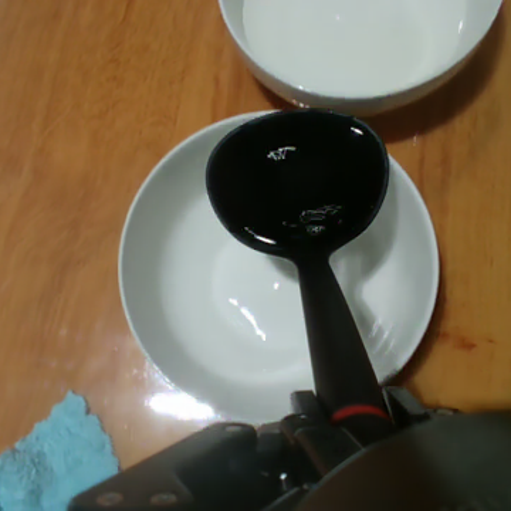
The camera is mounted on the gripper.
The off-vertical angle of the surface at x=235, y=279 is 86 degrees.
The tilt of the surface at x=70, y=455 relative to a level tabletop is 3 degrees.
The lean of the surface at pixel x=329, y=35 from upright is 89 degrees.
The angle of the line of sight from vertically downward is 13 degrees.
